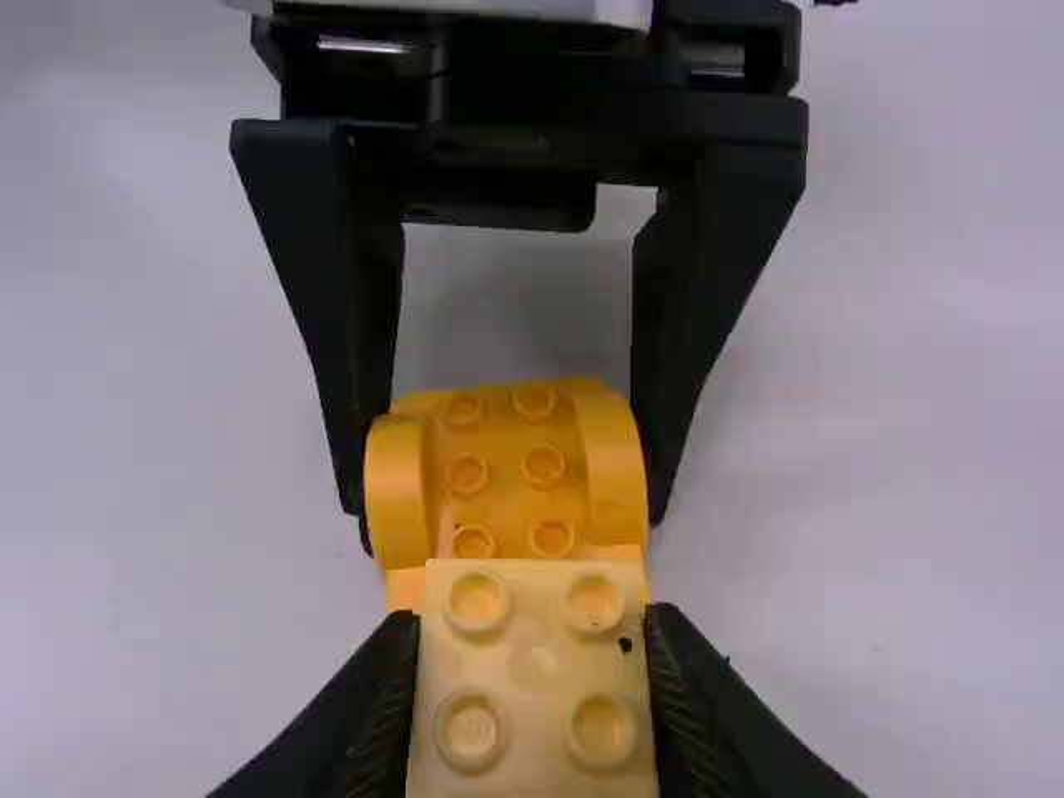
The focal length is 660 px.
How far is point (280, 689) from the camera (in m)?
0.138
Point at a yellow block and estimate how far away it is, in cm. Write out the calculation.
Position in the image: (526, 469)
Edges: (364, 482), (641, 465)
Size in pixels = √((641 − 364)² + (482 − 465)²) = 278 px
Real size ≈ 5.2 cm
Distance = focal length × real size ÷ size in pixels = 660 × 5.2 ÷ 278 = 12.3 cm
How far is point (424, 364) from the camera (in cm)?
18.4
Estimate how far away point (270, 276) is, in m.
0.204
